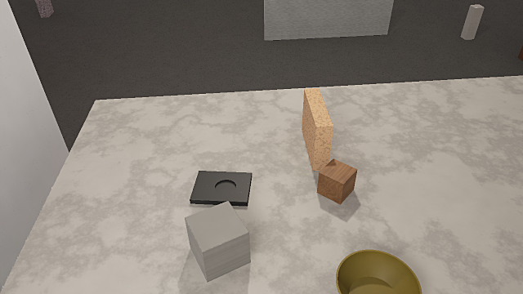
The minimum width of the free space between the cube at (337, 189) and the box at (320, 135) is 2 centimeters.
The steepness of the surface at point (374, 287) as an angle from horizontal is 0 deg.
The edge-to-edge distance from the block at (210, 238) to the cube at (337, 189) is 14 centimeters.
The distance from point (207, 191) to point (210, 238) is 13 centimeters.
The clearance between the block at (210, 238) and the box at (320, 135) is 17 centimeters.
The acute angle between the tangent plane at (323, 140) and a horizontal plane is 90 deg.
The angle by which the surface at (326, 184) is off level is 90 deg.
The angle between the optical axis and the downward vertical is 53 deg.
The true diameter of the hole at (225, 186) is 3 centimeters.
